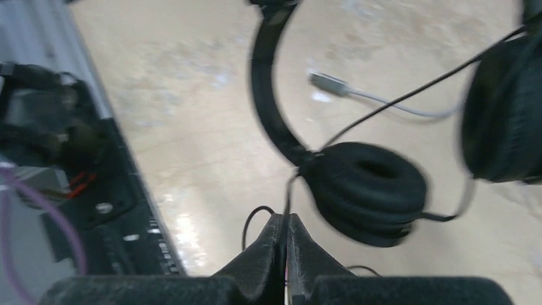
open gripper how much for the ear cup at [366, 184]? About 6.7 cm, judging by the image.
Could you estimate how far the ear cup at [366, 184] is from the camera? I'd say 18.0 cm.
